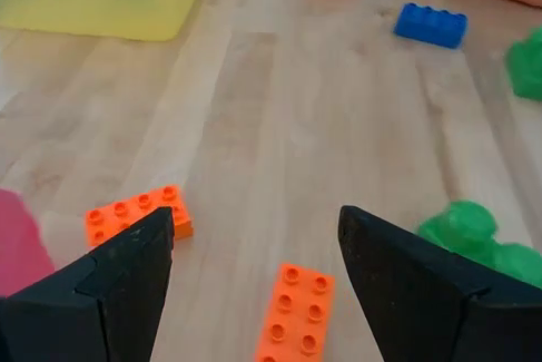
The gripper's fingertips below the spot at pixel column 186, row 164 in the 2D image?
Yes.
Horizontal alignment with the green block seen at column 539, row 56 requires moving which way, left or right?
I'm going with right.
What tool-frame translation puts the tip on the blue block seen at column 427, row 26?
Move 196 mm to the right, 65 mm up and 290 mm forward.
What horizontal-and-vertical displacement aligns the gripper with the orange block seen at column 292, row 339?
Correction is 25 mm to the right and 90 mm down.
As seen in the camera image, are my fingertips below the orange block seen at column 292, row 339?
No.
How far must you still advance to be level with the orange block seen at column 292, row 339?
Something like 45 mm.
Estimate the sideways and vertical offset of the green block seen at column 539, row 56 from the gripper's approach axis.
Aligning the claw with the green block seen at column 539, row 56 in the gripper's frame takes 258 mm to the right and 39 mm up.
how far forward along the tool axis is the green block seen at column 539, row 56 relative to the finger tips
Something like 221 mm.
